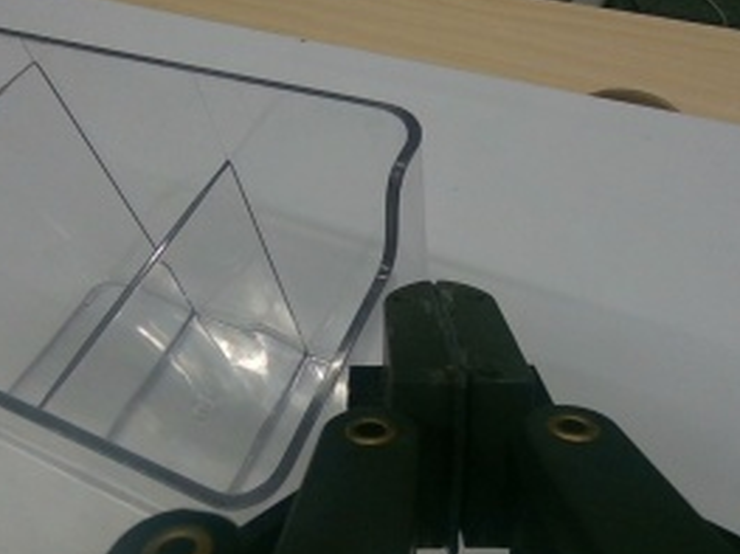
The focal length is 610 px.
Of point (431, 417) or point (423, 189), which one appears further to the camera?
point (423, 189)

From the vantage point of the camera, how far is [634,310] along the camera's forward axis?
0.186 metres

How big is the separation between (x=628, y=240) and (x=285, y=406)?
0.407 ft

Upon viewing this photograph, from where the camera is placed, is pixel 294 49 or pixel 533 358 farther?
pixel 294 49

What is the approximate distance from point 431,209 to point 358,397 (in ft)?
0.459

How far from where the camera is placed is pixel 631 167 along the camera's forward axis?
221 mm

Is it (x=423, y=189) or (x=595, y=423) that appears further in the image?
(x=423, y=189)

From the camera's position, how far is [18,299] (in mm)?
219

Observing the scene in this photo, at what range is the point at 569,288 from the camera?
0.638ft

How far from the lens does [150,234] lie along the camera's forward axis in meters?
0.229

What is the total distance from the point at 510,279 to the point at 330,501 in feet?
0.487

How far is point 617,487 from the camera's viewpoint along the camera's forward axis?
0.060m

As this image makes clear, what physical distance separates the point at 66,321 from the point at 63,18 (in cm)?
20.4

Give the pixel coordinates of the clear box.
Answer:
(66,243)

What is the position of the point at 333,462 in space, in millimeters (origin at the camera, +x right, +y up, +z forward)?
(-4, -20, 66)

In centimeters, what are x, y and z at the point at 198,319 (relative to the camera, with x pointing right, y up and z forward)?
(-5.7, -1.4, 20.5)

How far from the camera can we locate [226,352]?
0.643 feet

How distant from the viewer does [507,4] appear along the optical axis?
32.6 centimetres
